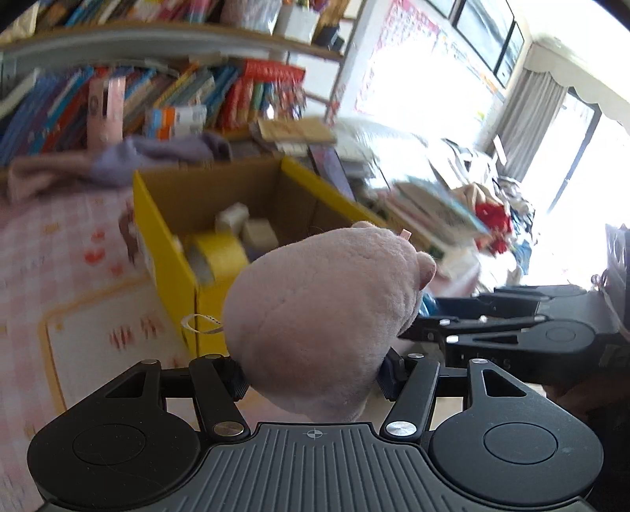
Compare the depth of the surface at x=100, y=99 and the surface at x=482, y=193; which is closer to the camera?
The surface at x=100, y=99
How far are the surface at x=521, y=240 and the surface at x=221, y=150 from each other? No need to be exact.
1910 mm
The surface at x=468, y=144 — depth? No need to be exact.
2372 mm
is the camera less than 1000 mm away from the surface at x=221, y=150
Yes
